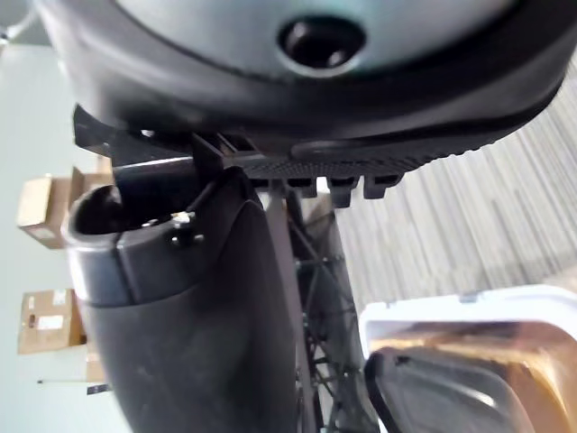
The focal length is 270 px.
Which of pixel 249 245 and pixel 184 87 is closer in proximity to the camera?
pixel 184 87

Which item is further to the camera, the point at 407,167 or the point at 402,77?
the point at 407,167

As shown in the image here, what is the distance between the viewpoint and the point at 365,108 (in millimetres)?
54

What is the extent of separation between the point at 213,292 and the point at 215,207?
0.018 m

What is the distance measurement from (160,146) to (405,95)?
0.051 m

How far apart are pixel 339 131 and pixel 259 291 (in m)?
0.044

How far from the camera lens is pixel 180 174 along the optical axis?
2.30 inches

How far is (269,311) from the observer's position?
74mm

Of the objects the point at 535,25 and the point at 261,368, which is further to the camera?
the point at 261,368

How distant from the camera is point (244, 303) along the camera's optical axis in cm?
6.5

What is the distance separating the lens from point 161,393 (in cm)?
5.9

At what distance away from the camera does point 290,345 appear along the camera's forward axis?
8.6 cm

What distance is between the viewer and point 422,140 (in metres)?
0.064

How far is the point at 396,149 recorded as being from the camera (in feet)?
0.223

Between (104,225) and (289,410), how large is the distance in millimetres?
73

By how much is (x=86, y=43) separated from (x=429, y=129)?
6.8 cm

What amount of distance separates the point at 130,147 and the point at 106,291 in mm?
30

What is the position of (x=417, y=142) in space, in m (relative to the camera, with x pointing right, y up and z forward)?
(0.029, 0.019, 0.065)

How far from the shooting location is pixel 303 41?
0.151 feet

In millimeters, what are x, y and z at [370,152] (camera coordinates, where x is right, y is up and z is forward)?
(19, 17, 68)

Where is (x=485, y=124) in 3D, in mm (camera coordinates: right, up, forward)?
(43, 22, 62)
